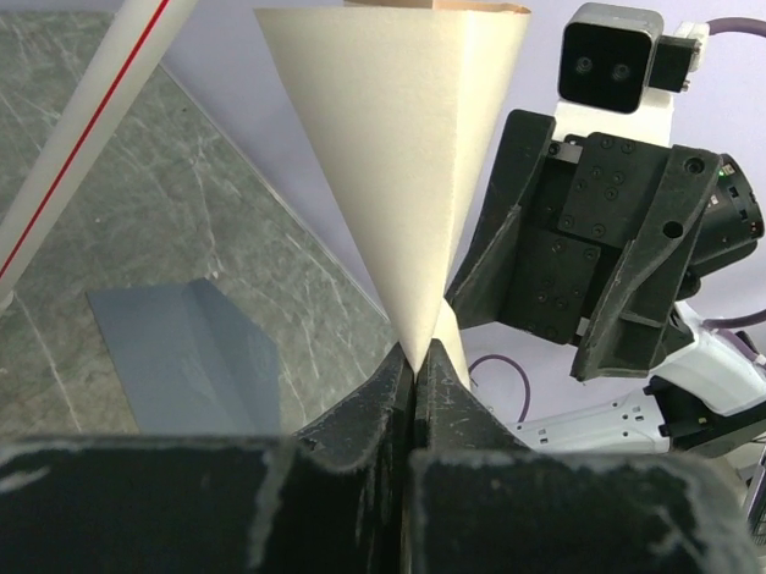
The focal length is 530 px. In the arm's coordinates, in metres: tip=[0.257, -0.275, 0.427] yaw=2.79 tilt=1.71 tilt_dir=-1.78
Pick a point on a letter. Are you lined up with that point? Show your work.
Letter: pixel (403, 134)
Going straight down, the gripper lands: below the image
Error right in the image ≈ -0.045 m
Error up in the image ≈ -0.002 m
Image right, in the arm's axes = (cos(yaw), sin(yaw)) = (cos(2.79), sin(2.79)) = (-0.939, 0.344)
Image up, in the arm's axes = (-sin(yaw), cos(yaw)) = (-0.344, -0.939)
Move = error right × image right + error up × image up = -0.045 × (-0.939, 0.344) + (-0.002) × (-0.344, -0.939) = (0.043, -0.014) m
Goal = tip + move = (0.257, -0.275) + (0.043, -0.014) = (0.300, -0.289) m
Length of the move = √(0.043² + (-0.014)²) = 0.045 m
Lined up (within 0.02 m)? 0.045 ≥ 0.02, so no
